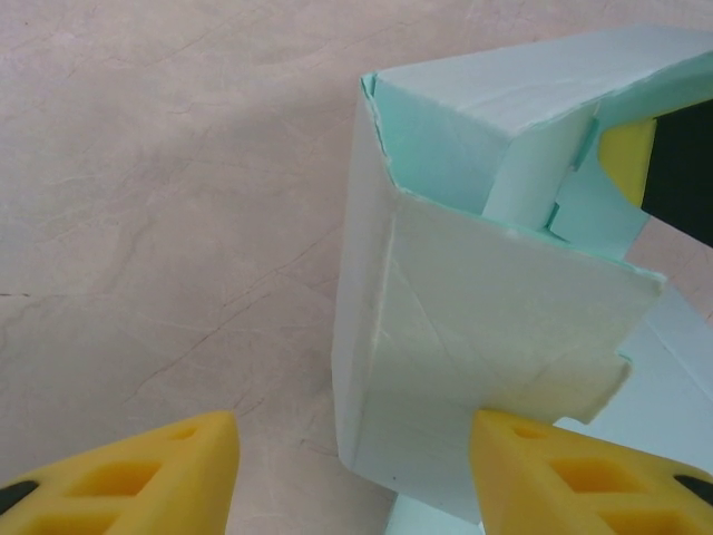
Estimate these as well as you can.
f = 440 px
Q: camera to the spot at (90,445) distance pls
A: That's 16.7 centimetres.
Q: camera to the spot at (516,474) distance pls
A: That's 7.0 centimetres.
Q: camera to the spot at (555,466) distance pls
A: That's 6.9 centimetres.
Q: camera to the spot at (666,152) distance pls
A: That's 16.0 centimetres.
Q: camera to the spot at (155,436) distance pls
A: That's 7.8 centimetres.
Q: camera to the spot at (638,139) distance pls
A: That's 16.8 centimetres.
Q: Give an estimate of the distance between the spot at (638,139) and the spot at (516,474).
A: Approximately 15.5 centimetres.
